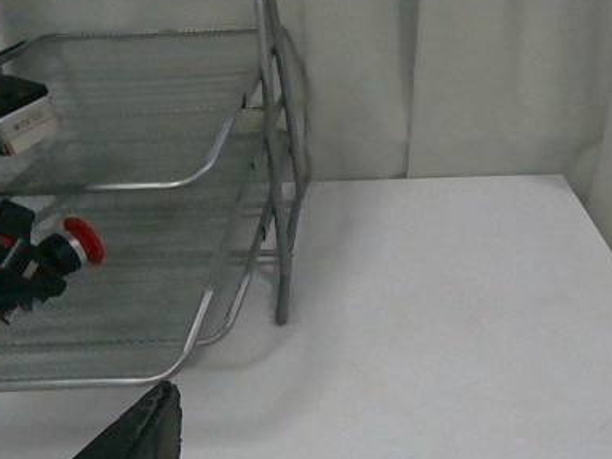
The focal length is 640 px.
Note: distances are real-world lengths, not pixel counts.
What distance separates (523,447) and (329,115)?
43.9cm

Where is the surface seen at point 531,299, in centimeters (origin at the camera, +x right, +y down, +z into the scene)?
(20.0, 6.3, 54.9)

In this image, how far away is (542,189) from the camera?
0.717 m

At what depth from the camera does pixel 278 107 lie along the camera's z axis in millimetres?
668

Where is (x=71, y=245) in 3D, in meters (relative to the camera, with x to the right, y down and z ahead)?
(-0.153, 0.011, 0.430)

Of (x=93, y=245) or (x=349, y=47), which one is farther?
(x=349, y=47)

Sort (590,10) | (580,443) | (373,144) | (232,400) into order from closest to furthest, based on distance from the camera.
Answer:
(580,443), (232,400), (590,10), (373,144)

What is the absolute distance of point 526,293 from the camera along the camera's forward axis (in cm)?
55.7

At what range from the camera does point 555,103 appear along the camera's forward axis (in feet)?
2.295

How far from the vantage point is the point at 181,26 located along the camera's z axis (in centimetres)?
64.6

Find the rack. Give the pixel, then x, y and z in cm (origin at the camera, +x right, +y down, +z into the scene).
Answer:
(270, 91), at (-2.9, -11.7, 54.7)

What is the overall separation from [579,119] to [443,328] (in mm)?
341

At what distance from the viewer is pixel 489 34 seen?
2.172 ft

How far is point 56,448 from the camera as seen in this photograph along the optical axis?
0.442 m

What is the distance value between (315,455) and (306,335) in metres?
0.127

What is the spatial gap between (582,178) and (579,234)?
0.134 m

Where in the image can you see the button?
(82, 242)

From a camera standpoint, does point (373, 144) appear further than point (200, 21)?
Yes

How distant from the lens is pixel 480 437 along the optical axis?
16.50 inches
